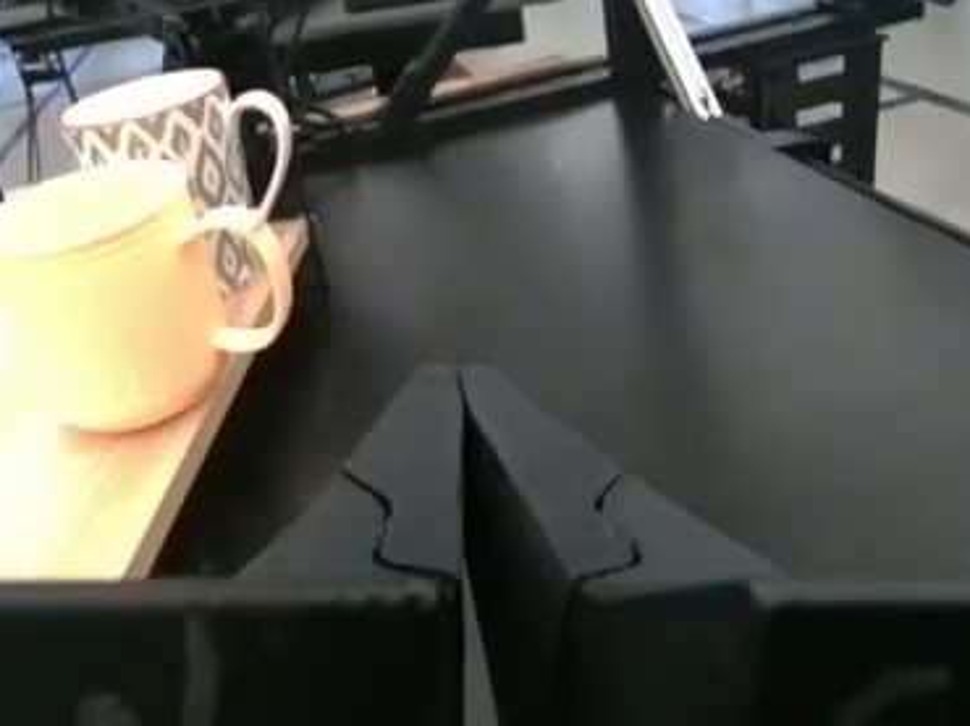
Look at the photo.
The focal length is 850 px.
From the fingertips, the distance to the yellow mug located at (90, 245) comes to 8.8in.
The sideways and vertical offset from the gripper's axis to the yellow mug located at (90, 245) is 4.4in to the left and 1.6in down.
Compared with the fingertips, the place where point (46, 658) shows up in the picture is lower.
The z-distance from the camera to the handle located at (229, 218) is 12.6in.
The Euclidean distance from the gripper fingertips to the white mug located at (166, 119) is 12.4in.
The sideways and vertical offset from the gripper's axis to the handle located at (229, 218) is 2.6in to the left and 1.5in down.
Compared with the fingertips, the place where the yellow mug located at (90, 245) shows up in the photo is higher.
